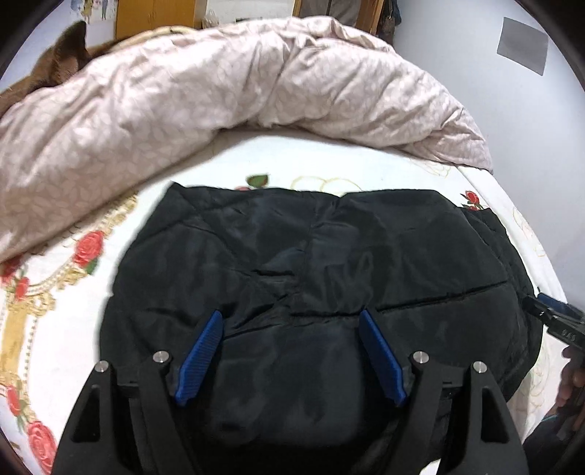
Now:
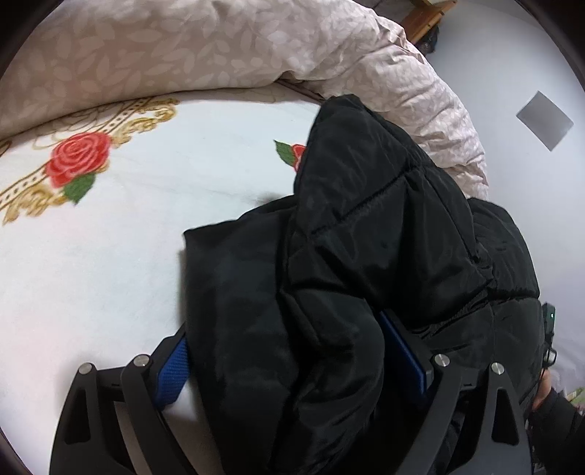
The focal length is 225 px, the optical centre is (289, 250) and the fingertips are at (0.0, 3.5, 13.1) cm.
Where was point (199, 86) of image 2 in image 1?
[150, 174]
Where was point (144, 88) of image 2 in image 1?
[115, 192]
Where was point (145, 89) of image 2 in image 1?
[116, 192]
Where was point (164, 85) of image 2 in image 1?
[126, 186]
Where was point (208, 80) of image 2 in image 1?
[153, 169]
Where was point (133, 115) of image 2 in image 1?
[113, 212]
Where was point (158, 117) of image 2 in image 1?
[127, 210]
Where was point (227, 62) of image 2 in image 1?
[157, 153]
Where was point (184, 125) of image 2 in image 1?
[142, 211]
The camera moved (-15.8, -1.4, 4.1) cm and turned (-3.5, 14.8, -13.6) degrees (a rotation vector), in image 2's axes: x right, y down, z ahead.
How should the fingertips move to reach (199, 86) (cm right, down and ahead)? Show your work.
Match in image 1: (150, 174)
Lens distortion: too large to triangulate
Estimated depth ≈ 18.8 cm
Right of the camera ≈ -10.1 cm
Down from the camera ≈ -18.4 cm
Offset = (right, down, depth) - fingertips = (-10.1, -18.4, 18.8) - (0.0, 3.5, 13.1) = (-10.1, -21.9, 5.7) cm
Would the fingertips close on that exact spot? no
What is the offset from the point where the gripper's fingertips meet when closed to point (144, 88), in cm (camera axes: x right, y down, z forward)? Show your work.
Match in image 1: (115, 192)
Lens distortion: too large to triangulate
Estimated depth ≈ 14.4 cm
Right of the camera ≈ -14.4 cm
Down from the camera ≈ -16.0 cm
Offset = (right, down, depth) - fingertips = (-14.4, -16.0, 14.4) - (0.0, 3.5, 13.1) = (-14.4, -19.5, 1.3) cm
Would the fingertips close on that exact spot? no
